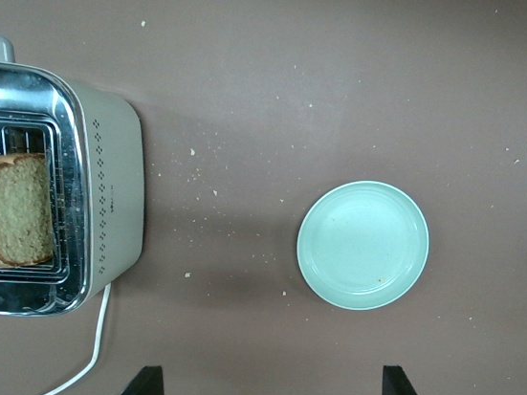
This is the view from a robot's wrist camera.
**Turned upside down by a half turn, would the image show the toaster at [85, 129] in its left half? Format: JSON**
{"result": "no"}

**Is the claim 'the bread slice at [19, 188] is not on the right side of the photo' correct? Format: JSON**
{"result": "yes"}

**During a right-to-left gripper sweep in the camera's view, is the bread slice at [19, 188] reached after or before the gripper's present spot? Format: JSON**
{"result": "after"}

